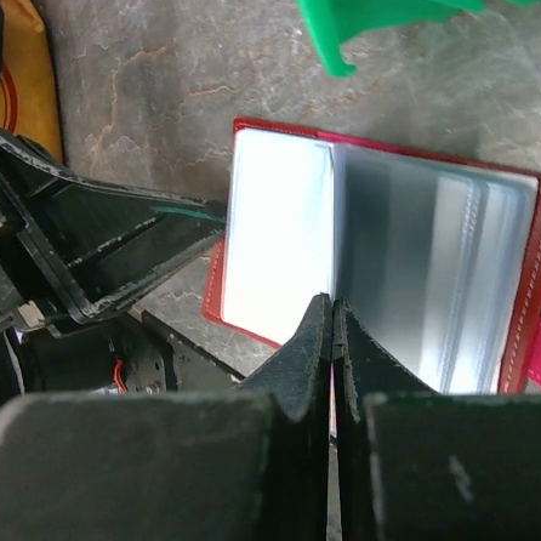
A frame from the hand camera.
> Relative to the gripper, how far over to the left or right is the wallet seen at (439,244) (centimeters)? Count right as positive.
3.6
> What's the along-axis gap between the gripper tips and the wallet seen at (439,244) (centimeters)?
2.2
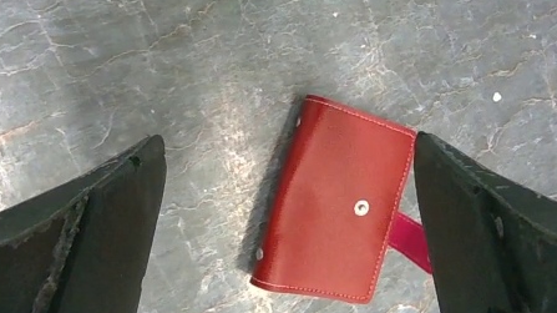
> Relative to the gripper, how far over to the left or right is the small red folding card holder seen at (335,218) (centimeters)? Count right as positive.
2.4
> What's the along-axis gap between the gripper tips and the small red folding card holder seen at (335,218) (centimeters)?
3.7
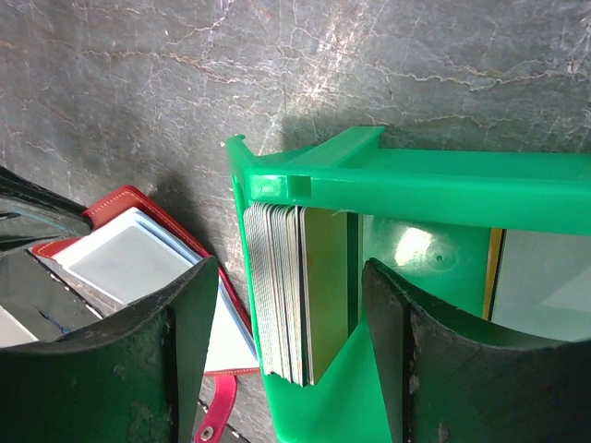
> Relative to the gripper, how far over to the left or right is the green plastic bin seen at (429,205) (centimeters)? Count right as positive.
3.4
